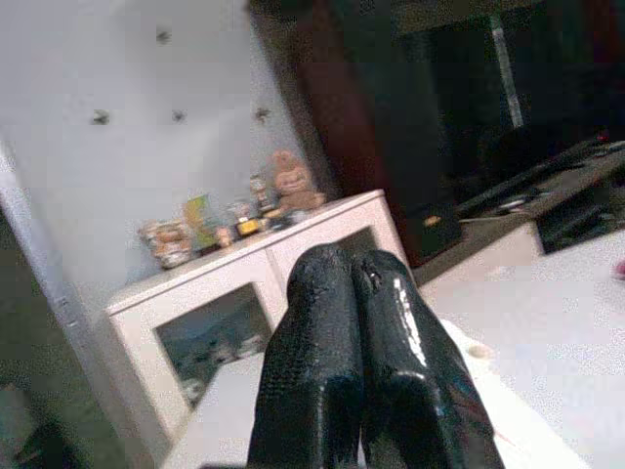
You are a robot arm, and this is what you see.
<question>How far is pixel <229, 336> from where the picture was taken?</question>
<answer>99 cm.</answer>
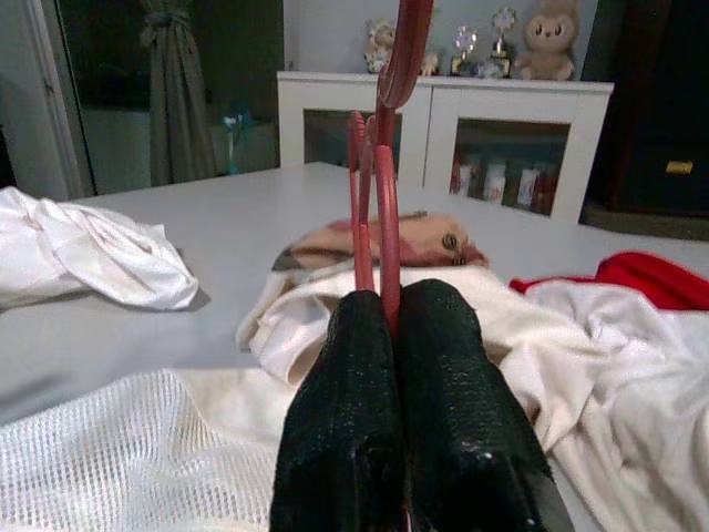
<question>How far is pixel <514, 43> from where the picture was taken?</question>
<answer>130 cm.</answer>
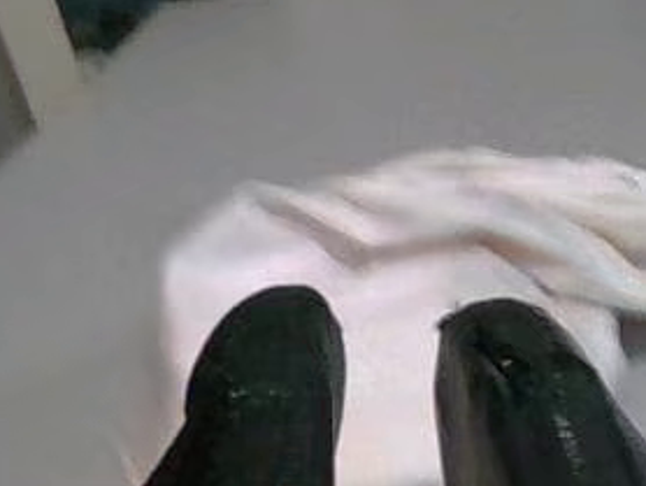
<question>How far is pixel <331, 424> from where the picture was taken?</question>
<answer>8 cm.</answer>
